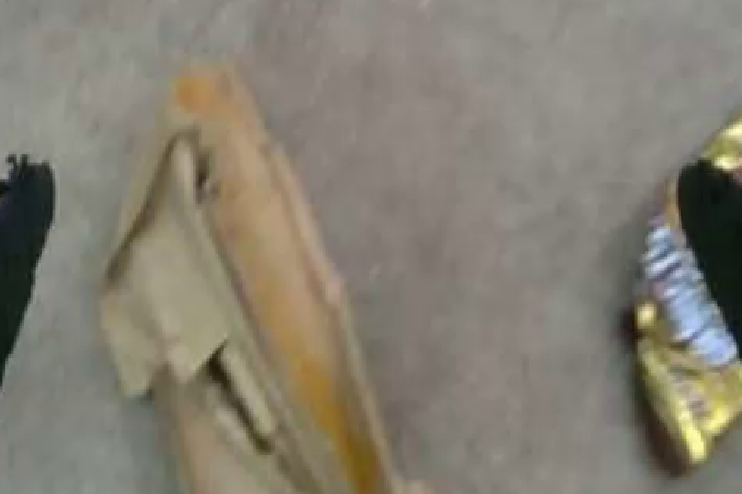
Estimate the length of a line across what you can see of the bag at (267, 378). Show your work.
Physical size ~ 7.8 cm
Edge pixels: (161, 414), (359, 347)
Size in the image = sqrt((359 - 161)**2 + (414 - 347)**2) = 209 px
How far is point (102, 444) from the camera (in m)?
0.302
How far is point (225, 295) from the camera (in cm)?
27.1
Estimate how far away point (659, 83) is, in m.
0.373
